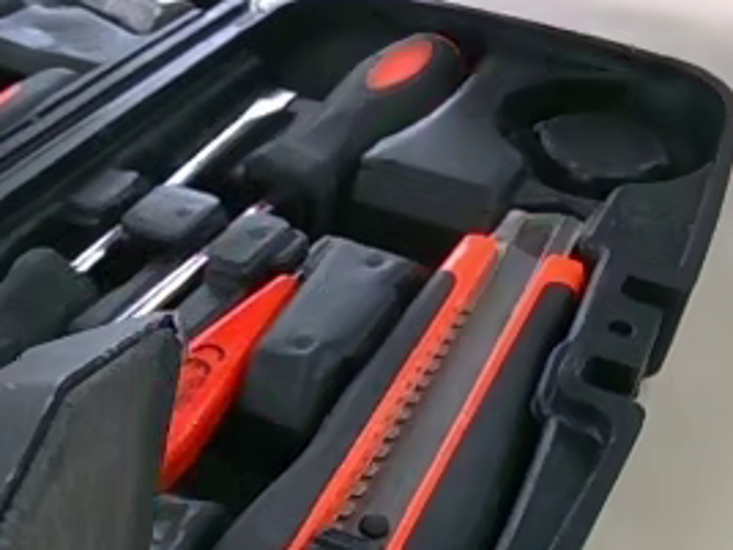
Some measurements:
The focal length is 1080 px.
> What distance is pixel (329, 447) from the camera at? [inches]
7.3 in
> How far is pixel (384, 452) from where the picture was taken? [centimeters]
18.5 cm
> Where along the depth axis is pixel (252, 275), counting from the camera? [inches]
8.8 in
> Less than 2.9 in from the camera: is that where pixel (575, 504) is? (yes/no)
No
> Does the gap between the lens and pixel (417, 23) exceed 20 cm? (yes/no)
Yes
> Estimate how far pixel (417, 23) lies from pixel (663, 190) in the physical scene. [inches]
3.7 in
